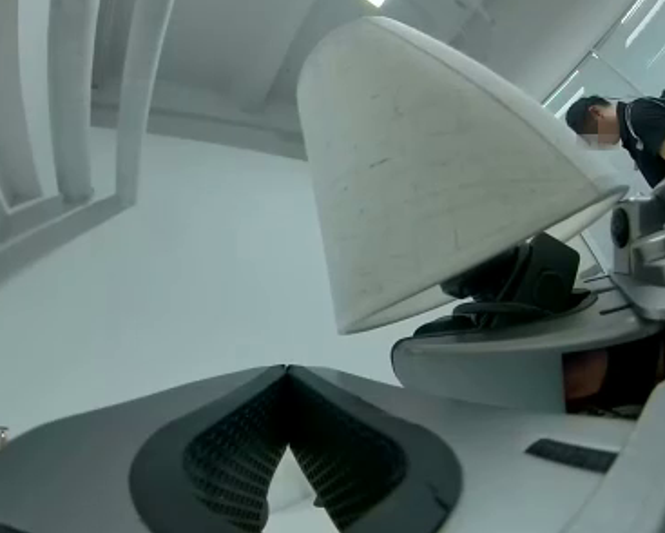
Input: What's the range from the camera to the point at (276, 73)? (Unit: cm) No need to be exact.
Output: 209
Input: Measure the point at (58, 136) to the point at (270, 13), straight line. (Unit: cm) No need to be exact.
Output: 197
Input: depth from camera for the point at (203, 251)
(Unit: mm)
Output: 1131
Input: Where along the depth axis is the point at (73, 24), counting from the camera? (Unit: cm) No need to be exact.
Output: 33
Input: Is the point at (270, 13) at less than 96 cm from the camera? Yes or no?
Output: no
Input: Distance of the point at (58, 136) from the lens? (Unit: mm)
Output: 572
